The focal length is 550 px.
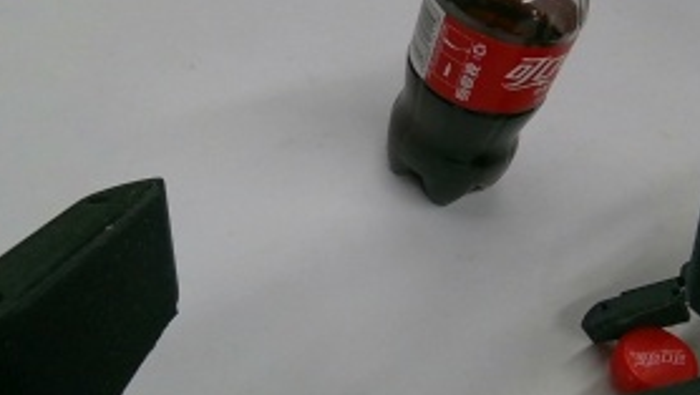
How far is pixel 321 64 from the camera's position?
31.7 cm

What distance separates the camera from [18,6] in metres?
0.311

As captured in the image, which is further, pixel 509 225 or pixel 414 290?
pixel 509 225

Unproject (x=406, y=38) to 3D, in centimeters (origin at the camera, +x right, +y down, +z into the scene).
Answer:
(3.6, -10.0, 34.3)

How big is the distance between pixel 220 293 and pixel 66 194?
81mm

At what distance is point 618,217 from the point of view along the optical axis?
10.80 inches

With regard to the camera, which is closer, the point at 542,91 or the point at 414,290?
the point at 542,91

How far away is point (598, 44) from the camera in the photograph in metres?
0.372

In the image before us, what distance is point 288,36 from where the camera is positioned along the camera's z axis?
32.7cm

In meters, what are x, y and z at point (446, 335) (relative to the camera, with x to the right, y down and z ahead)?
(0.040, 0.057, 0.222)

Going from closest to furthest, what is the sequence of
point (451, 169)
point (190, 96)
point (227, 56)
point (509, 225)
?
point (451, 169) < point (509, 225) < point (190, 96) < point (227, 56)

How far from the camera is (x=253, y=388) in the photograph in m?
0.201

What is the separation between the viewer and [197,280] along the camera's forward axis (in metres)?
0.224

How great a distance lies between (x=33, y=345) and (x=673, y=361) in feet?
0.710

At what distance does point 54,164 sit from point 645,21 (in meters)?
0.407

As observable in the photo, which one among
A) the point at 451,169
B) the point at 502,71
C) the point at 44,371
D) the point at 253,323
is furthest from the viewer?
the point at 451,169

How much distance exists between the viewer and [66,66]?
0.288m

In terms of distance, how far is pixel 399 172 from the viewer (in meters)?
0.270

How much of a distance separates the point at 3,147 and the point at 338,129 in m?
0.150

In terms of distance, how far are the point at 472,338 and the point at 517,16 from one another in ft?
0.417

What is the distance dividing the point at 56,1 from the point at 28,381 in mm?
312

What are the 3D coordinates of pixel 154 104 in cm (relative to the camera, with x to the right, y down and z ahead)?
(-9.6, -4.6, 28.0)
